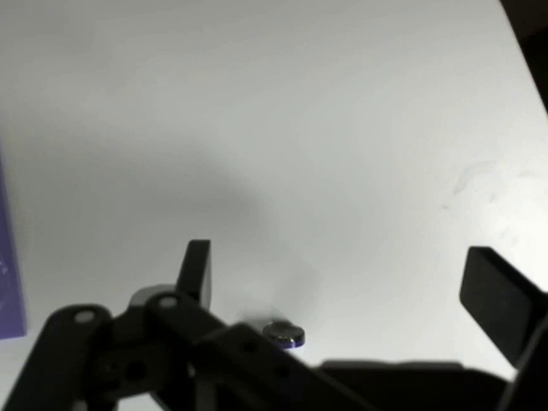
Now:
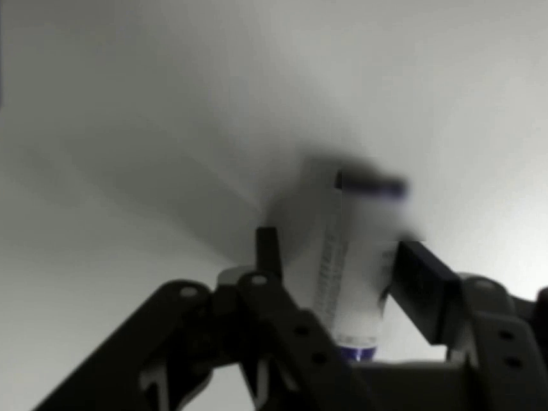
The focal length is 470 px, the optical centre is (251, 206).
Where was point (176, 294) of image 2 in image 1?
on the gripper
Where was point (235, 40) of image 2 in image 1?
[168, 261]
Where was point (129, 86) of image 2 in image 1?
[109, 300]
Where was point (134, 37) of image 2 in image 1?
[107, 271]
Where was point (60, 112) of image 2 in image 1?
hidden
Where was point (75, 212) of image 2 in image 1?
hidden
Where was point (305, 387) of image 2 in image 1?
on the gripper
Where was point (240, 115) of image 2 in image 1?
hidden
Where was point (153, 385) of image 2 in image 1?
on the gripper
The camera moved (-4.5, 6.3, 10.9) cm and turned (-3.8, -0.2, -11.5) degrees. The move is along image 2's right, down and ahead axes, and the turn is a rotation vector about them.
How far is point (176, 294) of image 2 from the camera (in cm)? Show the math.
Same point in image 1: it moves with the camera, so can't triangulate
Depth by eye: about 11.6 cm
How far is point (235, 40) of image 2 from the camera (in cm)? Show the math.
Same point in image 1: (168, 261)
Lens distortion: small
With the camera's turn undone = (168, 261) rotated by (3.8, 0.2, 11.5) degrees = (164, 212)
Disparity in y = 212 - 40 = 172 px
Pixels from centre = 212 - 206 = 6 px
Depth = (focal length * move down - pixels from centre * move ahead) / disparity = (470 * 6.3 - 6 * 10.9) / 172 = (2961 - 65.4) / 172 = 2895.6 / 172 = 16.8 cm
